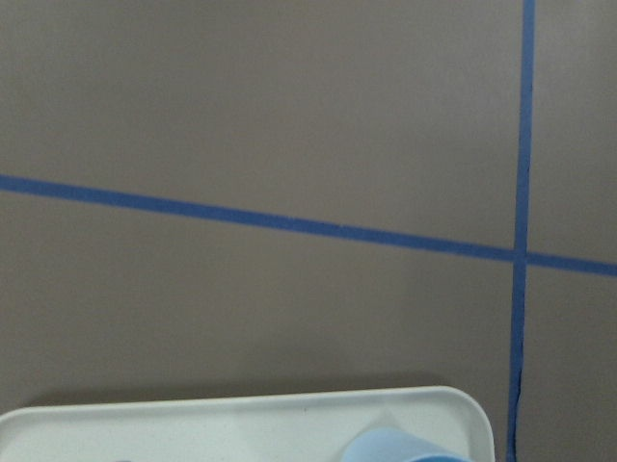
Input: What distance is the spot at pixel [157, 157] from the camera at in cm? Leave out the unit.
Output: 31.9
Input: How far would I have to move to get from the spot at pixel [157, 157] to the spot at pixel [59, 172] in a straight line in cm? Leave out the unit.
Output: 6.6
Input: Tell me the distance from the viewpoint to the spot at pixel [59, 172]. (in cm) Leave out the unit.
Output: 30.6
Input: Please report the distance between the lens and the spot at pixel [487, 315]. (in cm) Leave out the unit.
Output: 33.6
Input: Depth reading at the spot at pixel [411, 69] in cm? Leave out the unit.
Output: 36.7
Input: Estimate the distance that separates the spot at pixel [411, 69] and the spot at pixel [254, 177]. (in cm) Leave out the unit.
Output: 16.0
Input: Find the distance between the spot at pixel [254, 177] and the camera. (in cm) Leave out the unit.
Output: 32.8
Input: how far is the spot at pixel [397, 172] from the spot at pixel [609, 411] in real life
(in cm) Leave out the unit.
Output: 24.2
